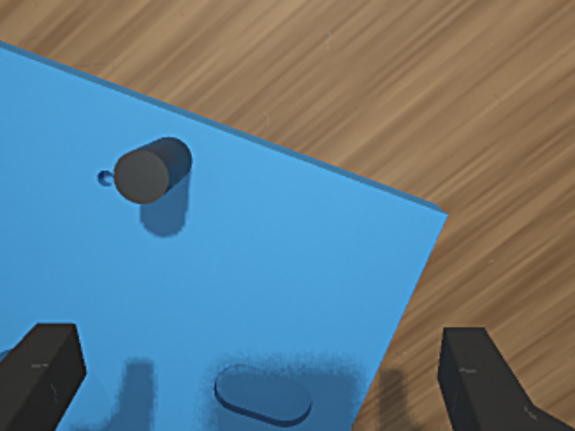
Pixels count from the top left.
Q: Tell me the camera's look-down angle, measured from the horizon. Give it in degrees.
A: 74
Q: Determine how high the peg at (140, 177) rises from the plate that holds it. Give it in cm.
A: 2.8
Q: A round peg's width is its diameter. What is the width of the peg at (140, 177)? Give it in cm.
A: 1.4
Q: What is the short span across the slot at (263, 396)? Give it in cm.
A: 1.9
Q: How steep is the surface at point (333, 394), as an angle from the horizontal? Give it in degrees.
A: 0
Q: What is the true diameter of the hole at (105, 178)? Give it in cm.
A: 0.5
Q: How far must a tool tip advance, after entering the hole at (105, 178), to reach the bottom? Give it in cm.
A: 0.5
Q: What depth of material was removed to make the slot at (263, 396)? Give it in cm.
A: 0.3
